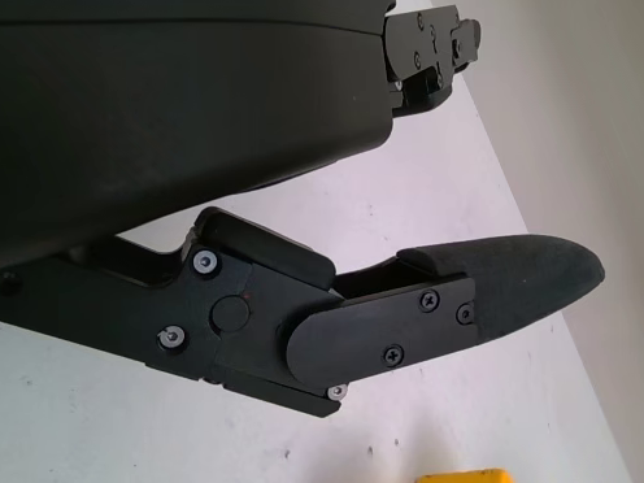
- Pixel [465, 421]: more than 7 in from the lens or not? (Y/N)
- Y
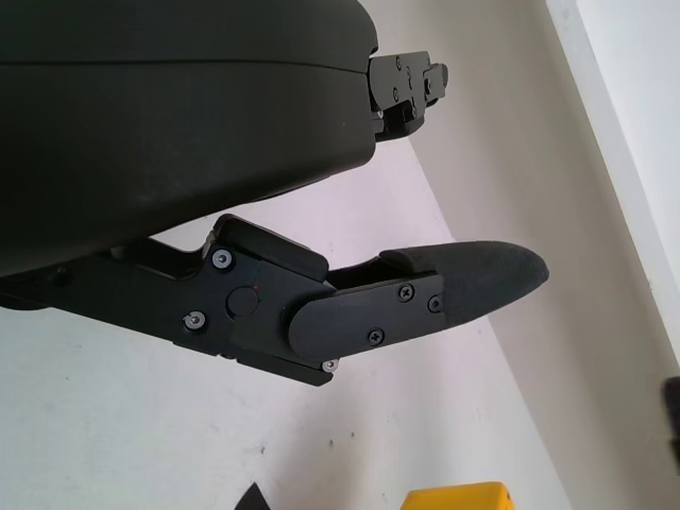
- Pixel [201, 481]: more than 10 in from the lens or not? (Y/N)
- N
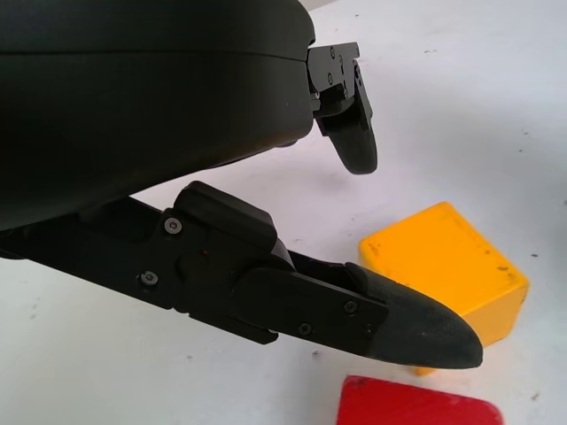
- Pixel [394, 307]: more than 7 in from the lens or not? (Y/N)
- N
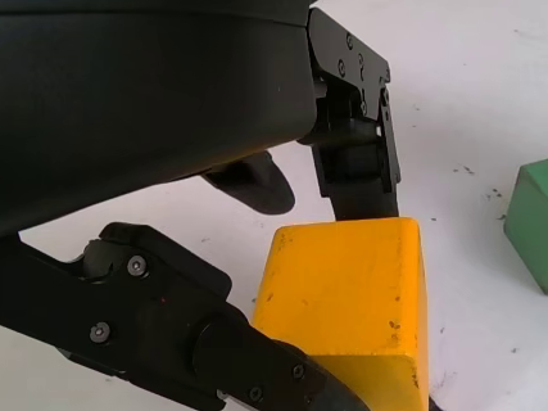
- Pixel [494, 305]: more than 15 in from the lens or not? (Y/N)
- N
